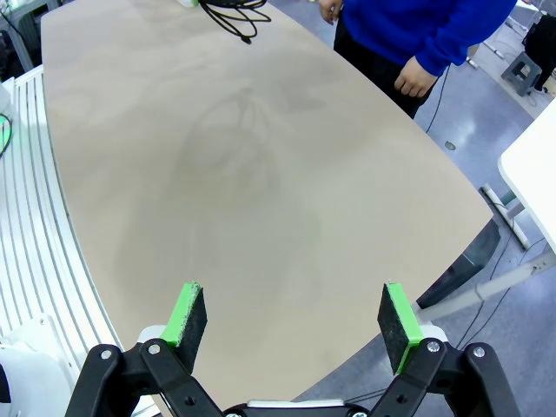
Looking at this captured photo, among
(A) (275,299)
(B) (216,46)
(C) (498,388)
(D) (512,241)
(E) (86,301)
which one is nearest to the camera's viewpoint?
(C) (498,388)

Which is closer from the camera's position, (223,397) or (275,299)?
(223,397)

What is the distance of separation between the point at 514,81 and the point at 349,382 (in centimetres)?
341.6

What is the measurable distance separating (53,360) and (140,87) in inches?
19.94

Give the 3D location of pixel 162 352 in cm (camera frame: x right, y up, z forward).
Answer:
(-3.7, -4.3, 8.8)

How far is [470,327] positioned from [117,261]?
1.52 metres

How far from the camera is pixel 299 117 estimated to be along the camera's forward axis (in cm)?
51.0

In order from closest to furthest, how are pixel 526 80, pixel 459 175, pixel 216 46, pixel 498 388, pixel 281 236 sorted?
pixel 498 388 → pixel 281 236 → pixel 459 175 → pixel 216 46 → pixel 526 80

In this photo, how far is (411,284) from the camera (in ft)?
1.30

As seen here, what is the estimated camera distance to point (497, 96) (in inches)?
90.04

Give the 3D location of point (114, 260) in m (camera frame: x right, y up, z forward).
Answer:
(-0.211, -0.058, 0.362)

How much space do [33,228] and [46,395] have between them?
340 millimetres

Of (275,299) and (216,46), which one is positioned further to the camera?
(216,46)

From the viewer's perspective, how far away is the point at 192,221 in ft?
1.32

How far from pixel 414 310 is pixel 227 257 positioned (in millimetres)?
1149

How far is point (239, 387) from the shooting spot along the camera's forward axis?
313mm

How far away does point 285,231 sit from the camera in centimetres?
41.1

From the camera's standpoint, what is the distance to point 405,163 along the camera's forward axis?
49.5 centimetres

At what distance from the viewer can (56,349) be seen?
1.314 ft

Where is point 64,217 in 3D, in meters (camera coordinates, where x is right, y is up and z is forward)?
(-0.425, -0.006, 0.524)

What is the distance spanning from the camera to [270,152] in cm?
46.9

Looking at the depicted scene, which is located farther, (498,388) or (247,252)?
(247,252)

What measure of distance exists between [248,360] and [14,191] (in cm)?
64.3
